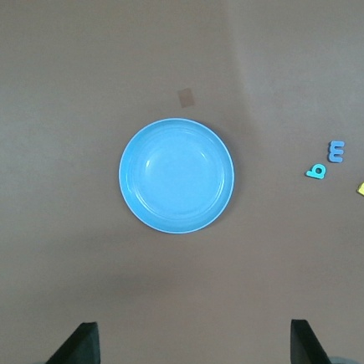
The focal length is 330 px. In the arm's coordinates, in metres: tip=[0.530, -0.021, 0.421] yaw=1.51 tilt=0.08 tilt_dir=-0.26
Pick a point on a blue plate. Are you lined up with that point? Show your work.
Blue plate: pixel (177, 175)
Where the gripper would land: (214, 201)
Offset right in the image ≈ -0.067 m
Offset up in the image ≈ 0.046 m
Image right, in the arm's axes = (cos(yaw), sin(yaw)) = (cos(1.51), sin(1.51)) = (0.061, 0.998)
Image up, in the arm's axes = (-sin(yaw), cos(yaw)) = (-0.998, 0.061)
Move = offset right × image right + offset up × image up = -0.067 × (0.061, 0.998) + 0.046 × (-0.998, 0.061) = (-0.050, -0.064) m
Goal = tip + move = (0.530, -0.021) + (-0.050, -0.064) = (0.480, -0.085) m
Distance to move = √((-0.050)² + (-0.064)²) = 0.081 m
Lined up (within 0.02 m)? 0.081 ≥ 0.02, so no
